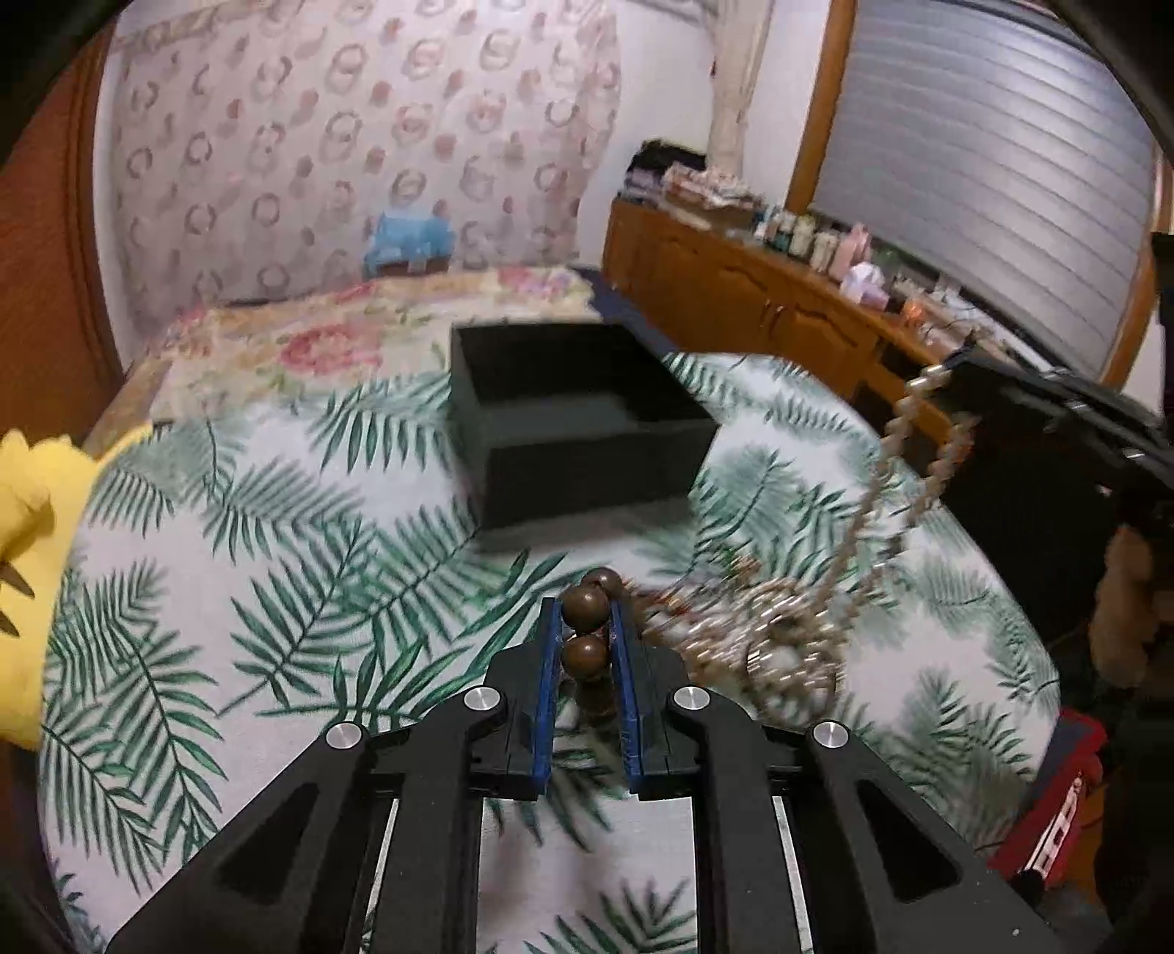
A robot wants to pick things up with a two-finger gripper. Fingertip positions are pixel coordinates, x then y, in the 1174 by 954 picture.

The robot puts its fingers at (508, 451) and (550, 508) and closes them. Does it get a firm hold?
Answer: No

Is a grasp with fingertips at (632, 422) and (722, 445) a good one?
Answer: Yes

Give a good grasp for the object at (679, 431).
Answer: [[432, 413], [496, 411]]

